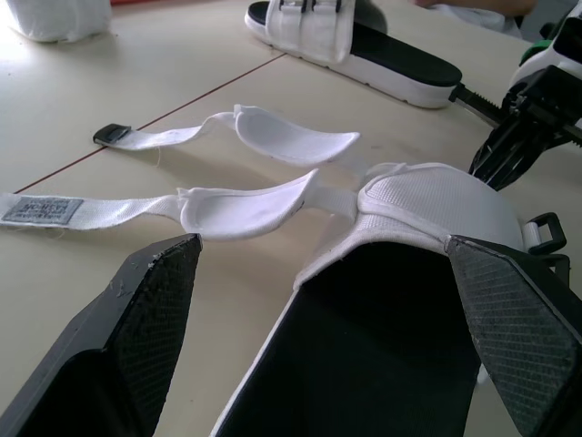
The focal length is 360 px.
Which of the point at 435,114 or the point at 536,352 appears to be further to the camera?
the point at 435,114

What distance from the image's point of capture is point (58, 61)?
1.058 feet

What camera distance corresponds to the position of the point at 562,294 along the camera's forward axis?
0.065m

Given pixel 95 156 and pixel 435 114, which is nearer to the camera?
pixel 95 156

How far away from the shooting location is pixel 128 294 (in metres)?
0.065

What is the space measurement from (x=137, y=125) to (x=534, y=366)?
28.2cm

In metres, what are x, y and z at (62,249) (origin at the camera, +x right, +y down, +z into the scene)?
(-0.122, 0.017, 0.185)

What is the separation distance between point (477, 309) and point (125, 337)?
78 millimetres

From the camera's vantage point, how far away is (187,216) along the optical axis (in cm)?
15.5

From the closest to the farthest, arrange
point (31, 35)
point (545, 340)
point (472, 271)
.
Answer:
1. point (545, 340)
2. point (472, 271)
3. point (31, 35)

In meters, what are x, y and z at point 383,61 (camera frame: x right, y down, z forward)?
(0.096, -0.167, 0.375)

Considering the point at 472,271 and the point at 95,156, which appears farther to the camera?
the point at 95,156

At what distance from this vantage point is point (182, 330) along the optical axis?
0.275 ft

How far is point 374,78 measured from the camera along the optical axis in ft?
1.259

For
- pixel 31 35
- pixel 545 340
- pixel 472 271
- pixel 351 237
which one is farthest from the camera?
pixel 31 35

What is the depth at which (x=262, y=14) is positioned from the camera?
43.6 centimetres

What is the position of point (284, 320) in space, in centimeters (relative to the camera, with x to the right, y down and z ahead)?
(-0.4, 4.5, 15.7)

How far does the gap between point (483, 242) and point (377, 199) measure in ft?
0.202

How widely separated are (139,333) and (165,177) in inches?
7.32

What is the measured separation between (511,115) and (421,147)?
86 millimetres

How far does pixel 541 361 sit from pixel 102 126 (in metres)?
0.293

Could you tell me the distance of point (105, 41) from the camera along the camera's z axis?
36.4cm

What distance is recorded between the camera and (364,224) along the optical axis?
143mm
